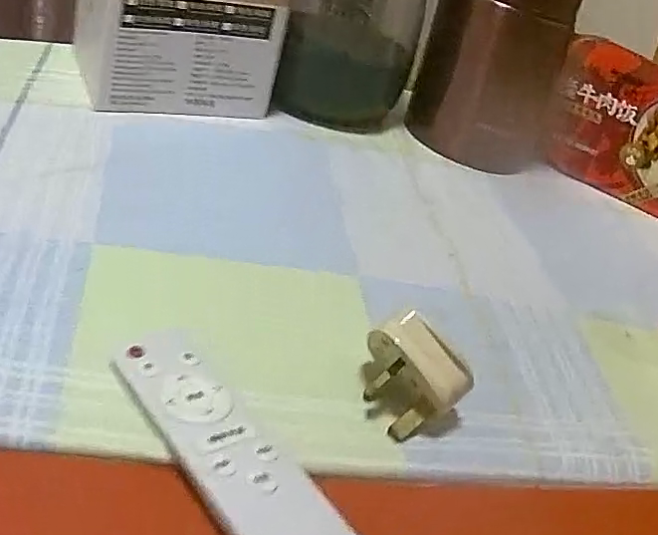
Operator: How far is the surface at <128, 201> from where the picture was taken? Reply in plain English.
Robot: From the lens, the surface at <128, 201> is about 422 mm away.
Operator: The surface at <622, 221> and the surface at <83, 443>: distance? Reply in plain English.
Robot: The surface at <622, 221> and the surface at <83, 443> sit about 507 mm from each other.
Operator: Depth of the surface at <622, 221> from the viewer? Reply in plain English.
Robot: The depth at the surface at <622, 221> is 616 mm.
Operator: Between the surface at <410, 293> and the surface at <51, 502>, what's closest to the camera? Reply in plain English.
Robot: Weighing the surface at <410, 293> against the surface at <51, 502> for camera distance, the nearer is the surface at <51, 502>.
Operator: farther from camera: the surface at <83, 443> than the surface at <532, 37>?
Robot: No.
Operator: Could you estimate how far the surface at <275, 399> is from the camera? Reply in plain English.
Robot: From where the picture was taken, the surface at <275, 399> is about 323 mm away.
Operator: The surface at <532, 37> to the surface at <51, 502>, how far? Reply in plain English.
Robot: Straight-line distance, the surface at <532, 37> to the surface at <51, 502>: 487 mm.
